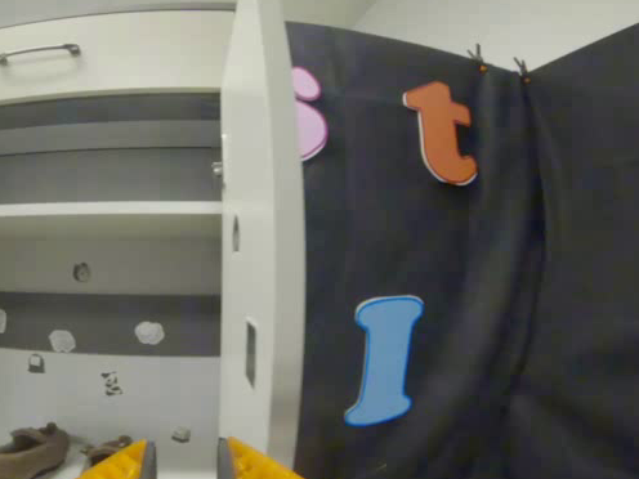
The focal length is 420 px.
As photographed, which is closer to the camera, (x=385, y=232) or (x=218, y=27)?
(x=218, y=27)

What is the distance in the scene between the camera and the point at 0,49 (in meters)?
0.36

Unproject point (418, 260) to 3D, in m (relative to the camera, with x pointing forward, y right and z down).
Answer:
(0.818, 0.202, 0.044)

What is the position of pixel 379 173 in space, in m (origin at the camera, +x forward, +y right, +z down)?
(0.807, 0.124, -0.147)

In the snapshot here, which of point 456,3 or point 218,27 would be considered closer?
point 218,27

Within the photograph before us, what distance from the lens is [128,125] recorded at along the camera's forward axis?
512 millimetres

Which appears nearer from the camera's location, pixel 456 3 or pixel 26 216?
pixel 26 216

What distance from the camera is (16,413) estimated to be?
0.53 m

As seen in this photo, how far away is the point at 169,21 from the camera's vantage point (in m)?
0.43

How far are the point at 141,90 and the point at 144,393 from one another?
555mm

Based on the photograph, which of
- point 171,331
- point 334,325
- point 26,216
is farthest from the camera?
point 334,325

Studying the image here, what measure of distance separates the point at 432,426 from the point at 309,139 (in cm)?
73.6

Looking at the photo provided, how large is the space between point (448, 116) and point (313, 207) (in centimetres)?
41.8

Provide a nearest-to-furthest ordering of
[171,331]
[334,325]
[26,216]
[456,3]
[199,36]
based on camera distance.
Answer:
[26,216] < [199,36] < [171,331] < [334,325] < [456,3]

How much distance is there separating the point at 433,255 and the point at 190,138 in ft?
1.75

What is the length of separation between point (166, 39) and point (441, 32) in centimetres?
145.1

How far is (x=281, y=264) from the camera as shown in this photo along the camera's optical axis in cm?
17.3

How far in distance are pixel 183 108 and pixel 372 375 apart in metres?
0.64

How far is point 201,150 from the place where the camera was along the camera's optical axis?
0.67 m

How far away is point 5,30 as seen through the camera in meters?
0.36

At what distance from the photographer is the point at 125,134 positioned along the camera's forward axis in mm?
552

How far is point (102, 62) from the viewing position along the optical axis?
15.54 inches

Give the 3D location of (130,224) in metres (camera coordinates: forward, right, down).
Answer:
(0.489, -0.240, -0.024)
